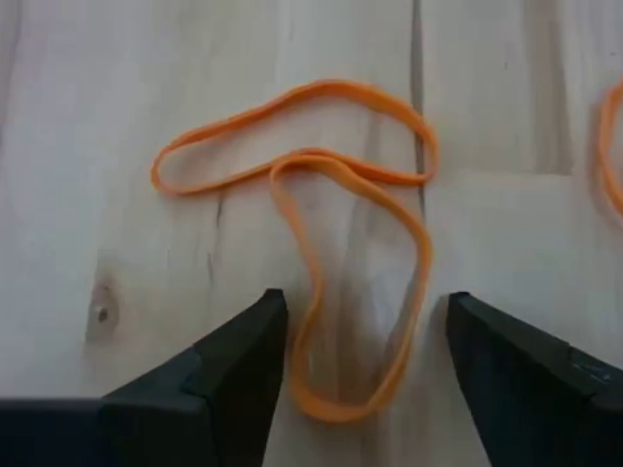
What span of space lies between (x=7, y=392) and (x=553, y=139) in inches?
6.44

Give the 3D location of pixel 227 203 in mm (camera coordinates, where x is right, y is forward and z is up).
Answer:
(-23, 119, 9)

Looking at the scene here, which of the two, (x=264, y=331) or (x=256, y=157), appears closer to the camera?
(x=264, y=331)

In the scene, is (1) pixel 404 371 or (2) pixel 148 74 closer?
(1) pixel 404 371

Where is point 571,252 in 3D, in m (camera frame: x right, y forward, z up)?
(0.070, 0.110, -0.005)

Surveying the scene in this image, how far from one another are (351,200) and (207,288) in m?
0.046

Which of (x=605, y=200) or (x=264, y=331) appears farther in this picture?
(x=605, y=200)

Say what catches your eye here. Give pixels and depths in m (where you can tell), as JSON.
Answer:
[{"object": "orange rubber band", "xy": [345, 247]}, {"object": "table", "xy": [65, 195], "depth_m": 0.123}]

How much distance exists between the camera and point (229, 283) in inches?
4.51

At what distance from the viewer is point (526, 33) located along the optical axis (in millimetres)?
124

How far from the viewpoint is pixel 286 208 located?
0.117 meters

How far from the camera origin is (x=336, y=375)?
0.108 metres

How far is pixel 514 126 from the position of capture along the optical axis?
0.118 metres

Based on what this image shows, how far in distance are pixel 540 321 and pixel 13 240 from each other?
0.146m

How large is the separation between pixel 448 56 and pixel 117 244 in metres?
0.110

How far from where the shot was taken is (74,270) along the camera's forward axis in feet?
0.387

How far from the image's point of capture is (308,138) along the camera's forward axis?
4.78 inches

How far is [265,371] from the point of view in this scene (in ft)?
0.278
